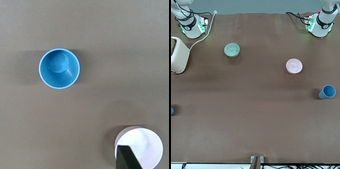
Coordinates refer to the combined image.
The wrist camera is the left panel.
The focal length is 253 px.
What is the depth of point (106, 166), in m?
0.66
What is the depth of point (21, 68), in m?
0.62
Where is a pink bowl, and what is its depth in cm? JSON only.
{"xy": [140, 147], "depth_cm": 64.4}
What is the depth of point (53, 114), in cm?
63.8
